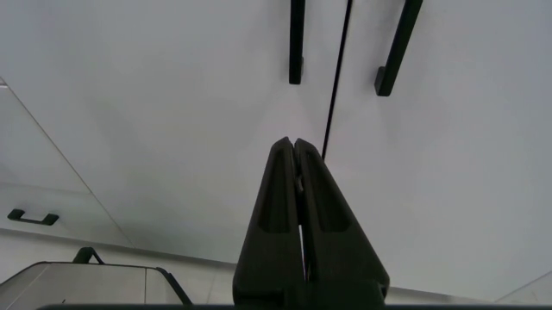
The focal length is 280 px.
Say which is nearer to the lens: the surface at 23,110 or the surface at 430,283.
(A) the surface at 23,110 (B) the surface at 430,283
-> A
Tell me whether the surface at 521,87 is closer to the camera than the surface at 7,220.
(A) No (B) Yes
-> B
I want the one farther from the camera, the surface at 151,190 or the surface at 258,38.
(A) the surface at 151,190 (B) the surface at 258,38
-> A
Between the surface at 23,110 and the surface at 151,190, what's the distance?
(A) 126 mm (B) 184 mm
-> B
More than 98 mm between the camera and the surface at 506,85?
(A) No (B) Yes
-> B
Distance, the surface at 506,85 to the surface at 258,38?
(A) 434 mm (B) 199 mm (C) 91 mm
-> B
